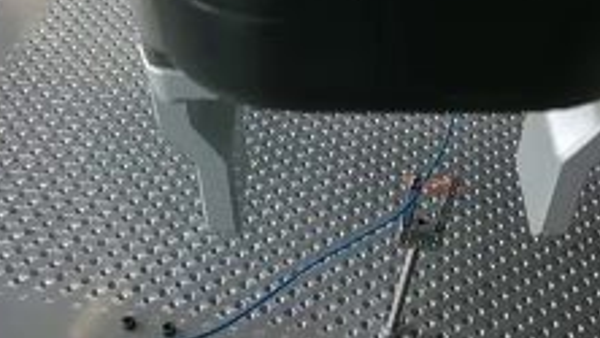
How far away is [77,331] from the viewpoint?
2.002 feet

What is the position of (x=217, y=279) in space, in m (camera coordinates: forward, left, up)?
(0.657, 0.066, -0.089)

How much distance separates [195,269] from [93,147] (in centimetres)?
17.2

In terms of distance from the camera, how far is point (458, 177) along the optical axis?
77.0 cm

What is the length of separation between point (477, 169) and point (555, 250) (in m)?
0.113

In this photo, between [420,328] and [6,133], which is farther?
[6,133]

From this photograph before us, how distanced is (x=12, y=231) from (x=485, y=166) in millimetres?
430

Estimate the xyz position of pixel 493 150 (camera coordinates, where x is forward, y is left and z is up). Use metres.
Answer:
(0.805, -0.191, 0.019)

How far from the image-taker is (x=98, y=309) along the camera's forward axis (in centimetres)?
62.7

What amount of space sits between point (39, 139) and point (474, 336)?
1.389 ft

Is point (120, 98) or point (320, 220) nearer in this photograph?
point (320, 220)

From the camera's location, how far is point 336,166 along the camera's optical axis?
0.767 meters

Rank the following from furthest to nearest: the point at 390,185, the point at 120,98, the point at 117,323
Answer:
the point at 120,98 > the point at 390,185 > the point at 117,323

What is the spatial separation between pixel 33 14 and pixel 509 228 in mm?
550

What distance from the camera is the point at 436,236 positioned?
548 mm

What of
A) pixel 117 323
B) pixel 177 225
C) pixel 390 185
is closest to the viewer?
pixel 117 323

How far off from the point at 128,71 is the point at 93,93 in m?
0.047

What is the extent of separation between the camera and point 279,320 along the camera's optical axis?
63.3cm

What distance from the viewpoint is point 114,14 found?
91.4cm

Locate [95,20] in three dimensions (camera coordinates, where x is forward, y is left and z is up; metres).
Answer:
(0.902, 0.221, 0.161)

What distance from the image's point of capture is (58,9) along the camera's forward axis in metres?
0.909

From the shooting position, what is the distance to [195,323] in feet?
2.049

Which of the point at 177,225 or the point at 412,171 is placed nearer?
the point at 177,225
